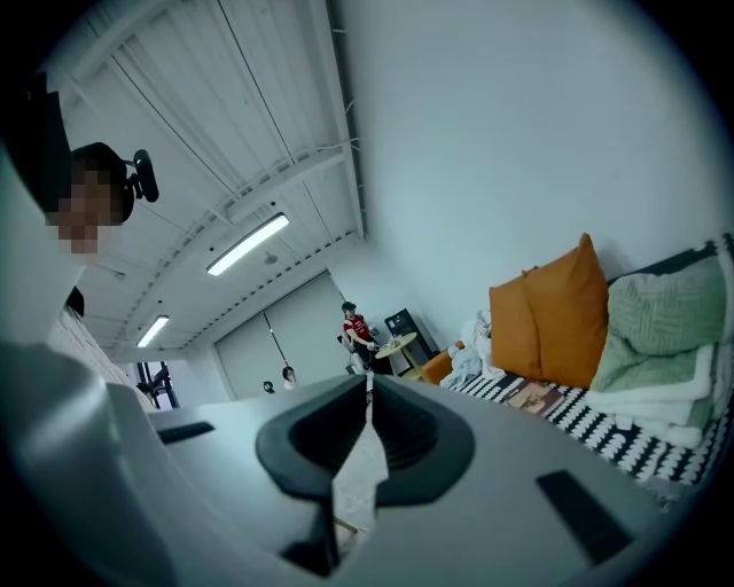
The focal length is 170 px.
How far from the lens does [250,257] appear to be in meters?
2.235

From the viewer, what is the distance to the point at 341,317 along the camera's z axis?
3068mm

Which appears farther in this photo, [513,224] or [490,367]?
[490,367]

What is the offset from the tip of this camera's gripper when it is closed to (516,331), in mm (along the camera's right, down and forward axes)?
(705, 153, 561)

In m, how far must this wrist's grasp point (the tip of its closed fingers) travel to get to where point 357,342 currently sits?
2.368

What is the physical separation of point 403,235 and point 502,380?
162.0cm

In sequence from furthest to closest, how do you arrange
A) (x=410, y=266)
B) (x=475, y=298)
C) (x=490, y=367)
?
(x=410, y=266) → (x=475, y=298) → (x=490, y=367)

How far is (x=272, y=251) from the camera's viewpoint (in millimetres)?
2428

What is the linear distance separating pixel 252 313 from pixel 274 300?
0.523 metres

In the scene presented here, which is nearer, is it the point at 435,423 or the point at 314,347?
the point at 435,423

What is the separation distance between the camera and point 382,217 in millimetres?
2134

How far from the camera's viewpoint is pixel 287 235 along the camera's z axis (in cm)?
234.4

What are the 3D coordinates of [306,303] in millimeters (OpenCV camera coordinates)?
(-1162, 276, 3139)

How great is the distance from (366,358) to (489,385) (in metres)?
1.777

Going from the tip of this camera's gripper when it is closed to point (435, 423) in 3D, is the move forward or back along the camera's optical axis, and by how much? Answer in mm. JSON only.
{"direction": "back", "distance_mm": 46}

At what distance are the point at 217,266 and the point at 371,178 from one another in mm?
1969

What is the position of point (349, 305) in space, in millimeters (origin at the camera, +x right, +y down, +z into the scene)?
(-276, 237, 2400)

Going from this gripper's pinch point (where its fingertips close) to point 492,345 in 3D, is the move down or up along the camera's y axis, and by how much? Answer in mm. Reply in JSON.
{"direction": "down", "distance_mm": 268}

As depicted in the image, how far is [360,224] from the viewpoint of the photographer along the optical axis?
110.50 inches

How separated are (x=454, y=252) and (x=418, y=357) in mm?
1596

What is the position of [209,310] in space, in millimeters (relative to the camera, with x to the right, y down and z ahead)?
(-2903, 395, 2502)

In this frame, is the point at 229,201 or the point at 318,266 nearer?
the point at 229,201

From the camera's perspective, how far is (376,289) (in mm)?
2933

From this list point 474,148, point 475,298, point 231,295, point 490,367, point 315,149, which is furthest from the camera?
point 231,295

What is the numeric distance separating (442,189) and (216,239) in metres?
2.163

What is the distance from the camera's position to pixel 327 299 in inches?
123.78

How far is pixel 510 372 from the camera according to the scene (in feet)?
2.265
